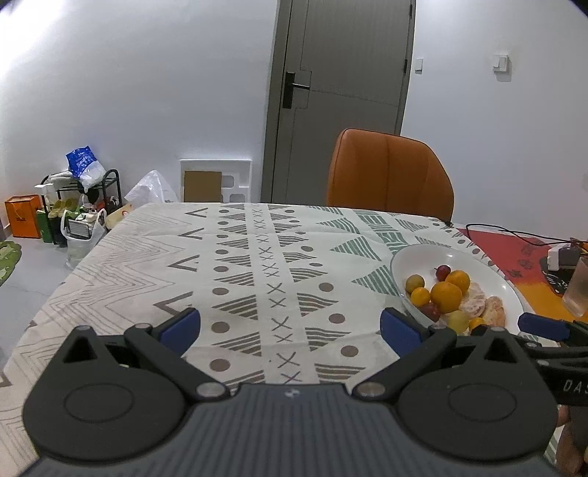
the surface at (122,226) z distance from camera = 41.4 cm
depth reading for the surface at (336,372) = 22.9 cm
point-to-point distance the surface at (166,188)–the surface at (304,214) = 128.5 cm
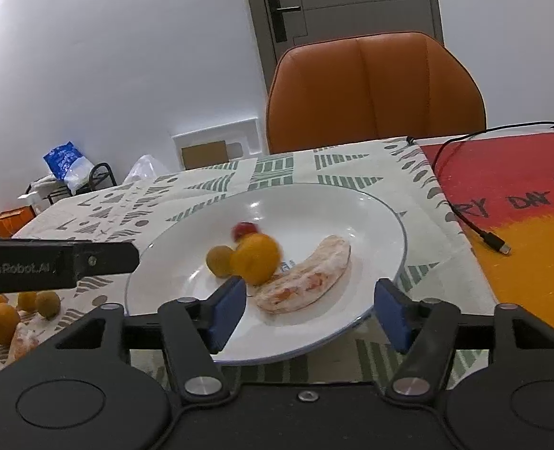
the surface at (453,197) z distance from camera = 33.4 cm
depth reading for the surface at (266,213) = 32.9 cm
point-to-point distance the surface at (453,197)–the surface at (550,291) = 16.2 cm
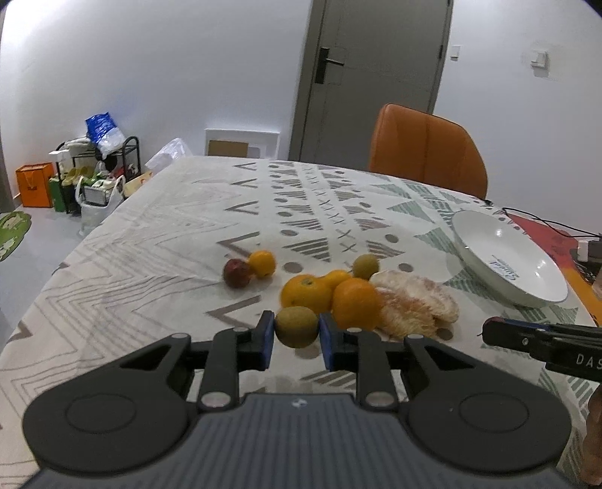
the surface at (245,404) z distance from camera = 5.7 cm
depth reading for the surface at (210,65) = 131.4 cm
point-to-point distance the surface at (164,223)–the surface at (265,20) = 156.3 cm
